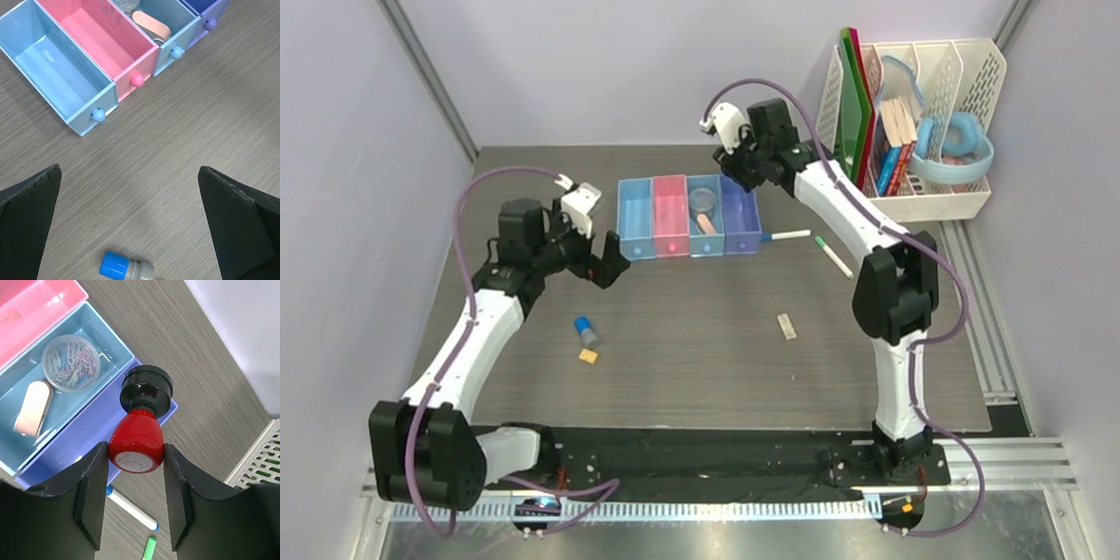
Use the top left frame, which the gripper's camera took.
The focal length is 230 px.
> Should the end effector go left or right so it's aligned with the blue-capped cylinder at (124,268)?
Left.
> depth from camera for the blue-capped cylinder at (124,268)
Use millimeters.
272 mm.
